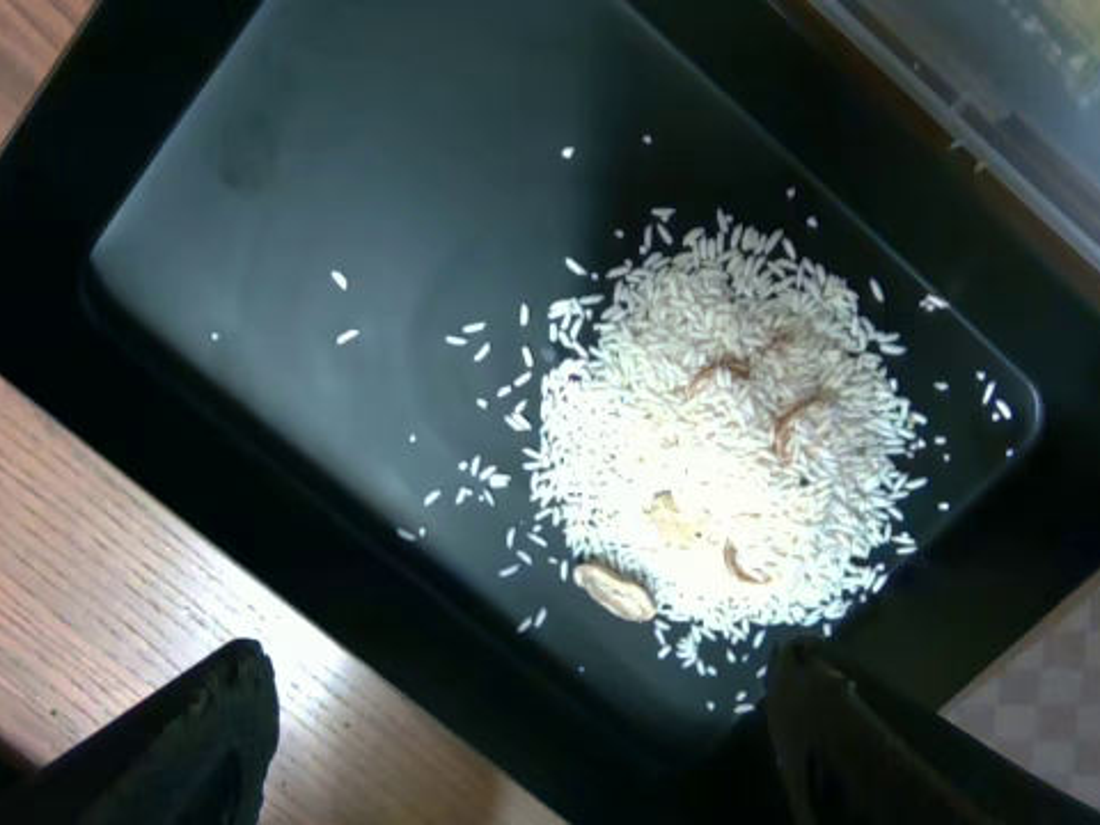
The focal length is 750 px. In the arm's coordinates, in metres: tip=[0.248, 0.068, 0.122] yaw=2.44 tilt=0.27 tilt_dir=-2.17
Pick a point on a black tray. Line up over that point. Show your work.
Black tray: at (356, 159)
Where the gripper would land: (526, 447)
Error right in the picture ≈ -0.048 m
Error up in the picture ≈ 0.082 m
Picture right, in the arm's axes = (cos(yaw), sin(yaw)) = (cos(2.44), sin(2.44)) = (-0.764, 0.645)
Picture up, in the arm's axes = (-sin(yaw), cos(yaw)) = (-0.645, -0.764)
Move = error right · picture right + error up · picture up = -0.048 · (-0.764, 0.645) + 0.082 · (-0.645, -0.764) = (-0.016, -0.094) m
New position = tip + move = (0.248, 0.068) + (-0.016, -0.094) = (0.232, -0.026) m
Length of the move = √((-0.016)² + (-0.094)²) = 0.095 m
Lined up before moving (within 0.02 m)? 0.095 ≥ 0.02, so no
